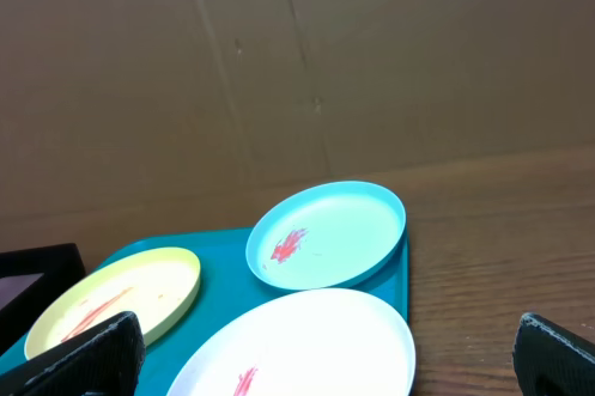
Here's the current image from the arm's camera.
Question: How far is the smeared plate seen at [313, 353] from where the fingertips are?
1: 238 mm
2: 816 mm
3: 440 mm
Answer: 1

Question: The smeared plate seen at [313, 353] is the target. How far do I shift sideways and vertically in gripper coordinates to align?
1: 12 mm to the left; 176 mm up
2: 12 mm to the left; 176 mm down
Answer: 2

